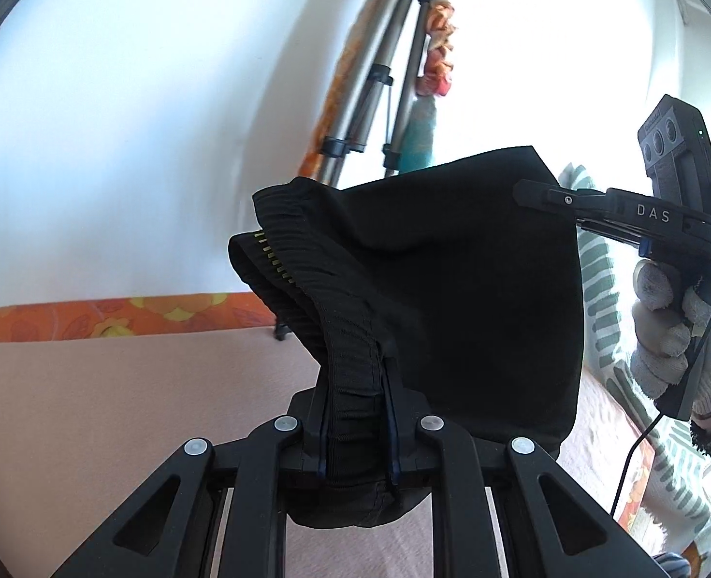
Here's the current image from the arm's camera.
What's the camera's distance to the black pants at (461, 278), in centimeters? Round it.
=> 18cm
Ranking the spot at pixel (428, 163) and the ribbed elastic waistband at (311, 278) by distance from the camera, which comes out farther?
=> The spot at pixel (428, 163)
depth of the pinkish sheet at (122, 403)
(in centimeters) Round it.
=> 23cm
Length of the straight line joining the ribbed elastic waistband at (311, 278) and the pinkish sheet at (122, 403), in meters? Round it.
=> 0.28m
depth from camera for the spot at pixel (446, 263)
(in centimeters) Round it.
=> 18cm
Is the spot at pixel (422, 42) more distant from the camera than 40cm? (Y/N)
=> N
